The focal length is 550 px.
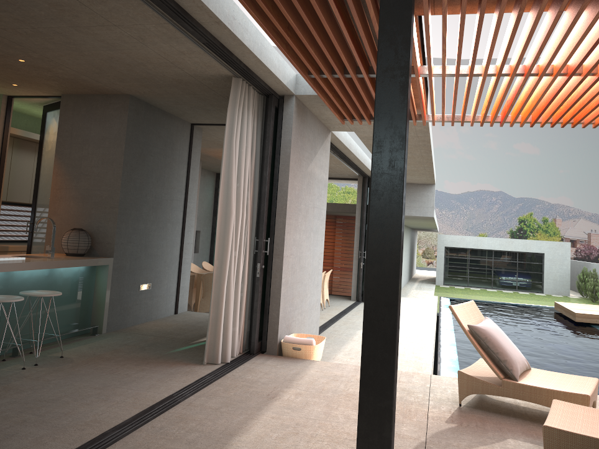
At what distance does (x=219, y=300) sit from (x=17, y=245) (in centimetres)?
419

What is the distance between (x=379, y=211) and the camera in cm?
202

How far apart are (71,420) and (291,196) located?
338cm

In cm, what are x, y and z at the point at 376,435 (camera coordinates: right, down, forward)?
(27, 74, 200)

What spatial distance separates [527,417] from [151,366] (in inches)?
132

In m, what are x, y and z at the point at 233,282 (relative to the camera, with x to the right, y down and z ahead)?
(-0.69, 0.61, 5.83)

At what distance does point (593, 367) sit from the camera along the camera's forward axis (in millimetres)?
8196

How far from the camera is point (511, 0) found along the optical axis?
11.4ft

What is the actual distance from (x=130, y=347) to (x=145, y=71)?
2.98 metres

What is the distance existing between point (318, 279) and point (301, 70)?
407 centimetres

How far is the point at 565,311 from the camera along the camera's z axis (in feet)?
45.7

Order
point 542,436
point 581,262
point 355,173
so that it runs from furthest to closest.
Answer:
point 581,262 → point 355,173 → point 542,436

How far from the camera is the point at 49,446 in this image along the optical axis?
3.41 metres

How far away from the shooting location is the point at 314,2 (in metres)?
3.24

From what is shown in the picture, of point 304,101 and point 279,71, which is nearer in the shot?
point 279,71

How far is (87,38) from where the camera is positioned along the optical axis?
4.78 meters

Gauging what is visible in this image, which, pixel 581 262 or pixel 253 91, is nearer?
pixel 253 91

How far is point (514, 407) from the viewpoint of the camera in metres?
4.87

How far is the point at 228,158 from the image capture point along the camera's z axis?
18.6ft

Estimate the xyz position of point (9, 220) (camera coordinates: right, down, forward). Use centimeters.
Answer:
(-463, -8, 886)

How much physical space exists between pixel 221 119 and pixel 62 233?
270 cm

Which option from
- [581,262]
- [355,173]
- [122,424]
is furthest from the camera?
[581,262]

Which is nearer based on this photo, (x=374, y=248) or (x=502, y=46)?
(x=374, y=248)
